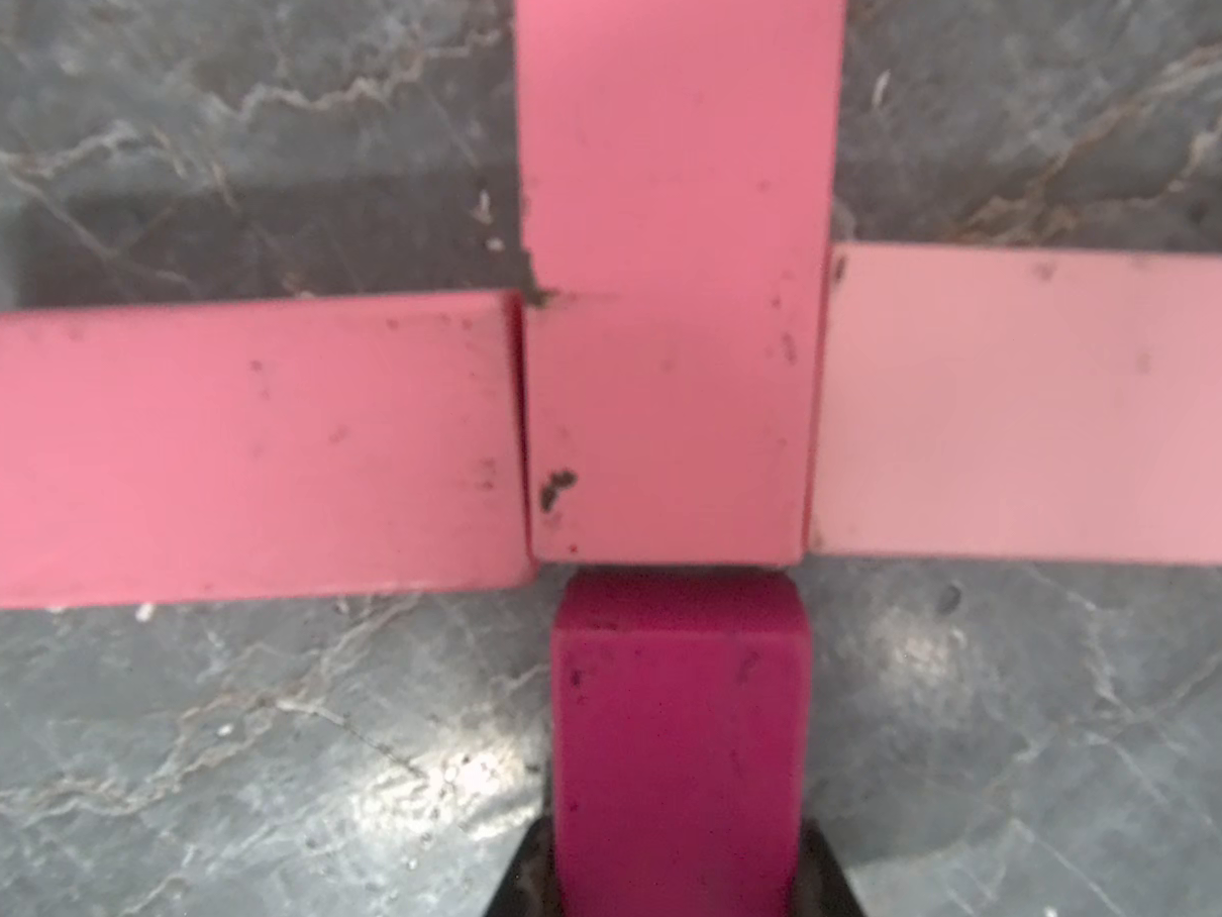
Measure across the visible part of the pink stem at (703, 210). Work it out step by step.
True span ~ 2.8 cm
Edges: (520, 210), (830, 210)
Span in pixels = 830 - 520 = 310 px
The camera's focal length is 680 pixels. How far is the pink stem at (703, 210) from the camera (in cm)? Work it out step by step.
Distance from the camera = focal length * true span / span in pixels = 680 * 2.8 / 310 = 6.1 cm
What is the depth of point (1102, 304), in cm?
6.5
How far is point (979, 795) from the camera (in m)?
0.095
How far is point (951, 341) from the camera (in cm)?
6.5
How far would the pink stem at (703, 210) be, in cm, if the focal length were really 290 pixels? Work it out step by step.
Distance from the camera = focal length * true span / span in pixels = 290 * 2.8 / 310 = 2.6 cm
